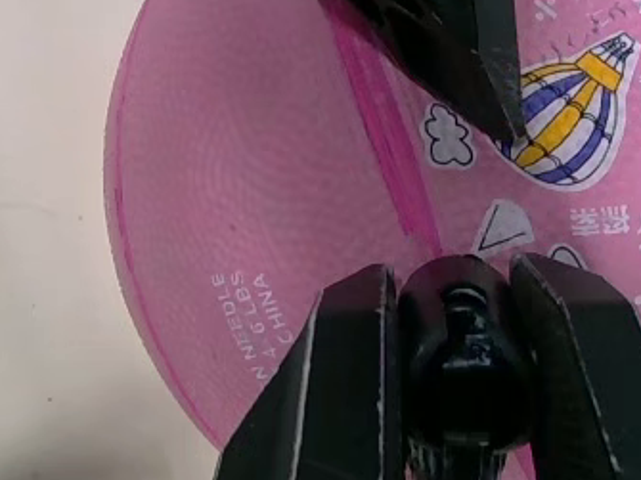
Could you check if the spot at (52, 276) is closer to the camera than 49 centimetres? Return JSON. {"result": true}
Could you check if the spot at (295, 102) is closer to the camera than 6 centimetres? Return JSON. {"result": false}
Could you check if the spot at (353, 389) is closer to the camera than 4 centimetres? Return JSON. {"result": false}
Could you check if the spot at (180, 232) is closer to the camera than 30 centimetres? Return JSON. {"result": true}
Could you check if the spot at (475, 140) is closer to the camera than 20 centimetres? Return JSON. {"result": true}
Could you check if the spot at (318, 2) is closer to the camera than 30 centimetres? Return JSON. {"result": true}
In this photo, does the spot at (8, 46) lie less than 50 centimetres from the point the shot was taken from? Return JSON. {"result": true}
